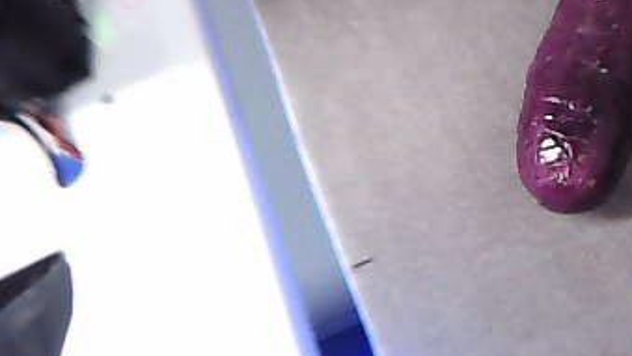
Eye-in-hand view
<question>teleop check: sideways distance from claw to the eggplant at (x=604, y=30), in cm?</question>
<answer>8.4 centimetres right</answer>
<question>How far ahead, along the approach direction, is the eggplant at (x=604, y=30) from the gripper fingers, in cm?</question>
<answer>17.8 centimetres</answer>
